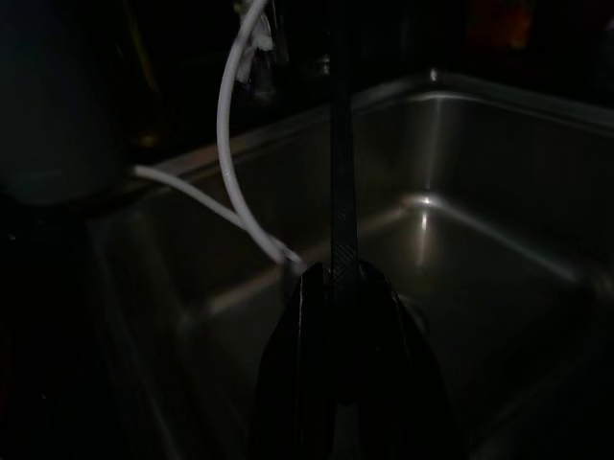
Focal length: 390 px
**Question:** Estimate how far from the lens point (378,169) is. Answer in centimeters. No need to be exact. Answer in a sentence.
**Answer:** Point (378,169) has a depth from the camera of 56 centimeters.

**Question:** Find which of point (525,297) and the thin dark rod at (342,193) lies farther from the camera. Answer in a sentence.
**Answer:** Of point (525,297) and the thin dark rod at (342,193), the one sitting further away is point (525,297).

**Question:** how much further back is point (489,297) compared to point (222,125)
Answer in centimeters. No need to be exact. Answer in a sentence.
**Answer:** Point (489,297) is more remote from the camera than point (222,125) by 18 centimeters.

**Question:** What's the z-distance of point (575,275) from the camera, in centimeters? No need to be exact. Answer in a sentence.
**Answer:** The range from the camera to point (575,275) is 48 centimeters.

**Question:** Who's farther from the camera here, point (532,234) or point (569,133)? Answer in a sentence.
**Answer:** Between point (532,234) and point (569,133), the greater distance from the camera belongs to point (532,234).

